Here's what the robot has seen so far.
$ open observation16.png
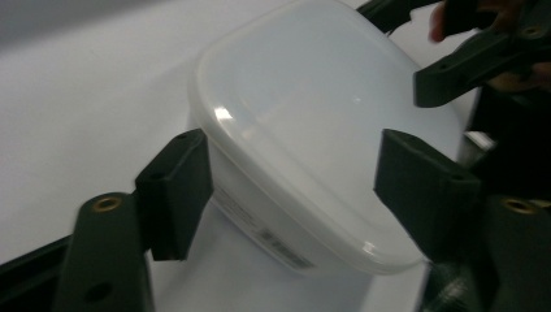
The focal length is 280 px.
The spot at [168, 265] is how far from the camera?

The depth is 12.5 cm.

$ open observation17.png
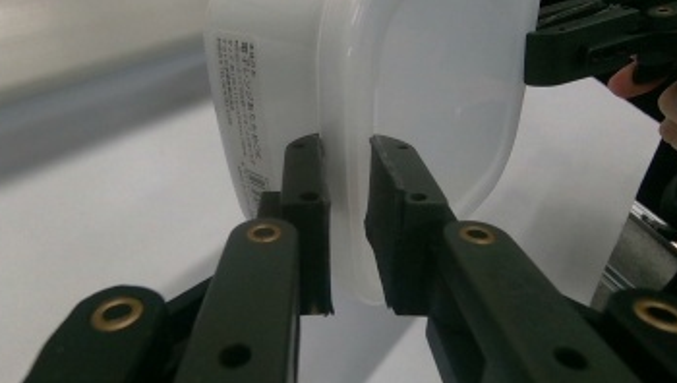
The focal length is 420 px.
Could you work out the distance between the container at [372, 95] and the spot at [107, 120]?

I'd say 17.1 cm.

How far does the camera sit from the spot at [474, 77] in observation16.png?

Approximately 13.0 cm.

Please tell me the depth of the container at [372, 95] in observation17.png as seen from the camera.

I'd estimate 12.0 cm.

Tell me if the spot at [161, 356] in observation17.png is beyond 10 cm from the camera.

No.

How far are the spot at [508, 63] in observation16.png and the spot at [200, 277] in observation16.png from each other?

It comes to 17.1 cm.

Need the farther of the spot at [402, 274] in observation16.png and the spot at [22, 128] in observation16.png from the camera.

The spot at [402, 274] in observation16.png, it's more distant.

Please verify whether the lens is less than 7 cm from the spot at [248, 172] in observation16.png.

No.

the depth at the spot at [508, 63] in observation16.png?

Approximately 12.8 cm.

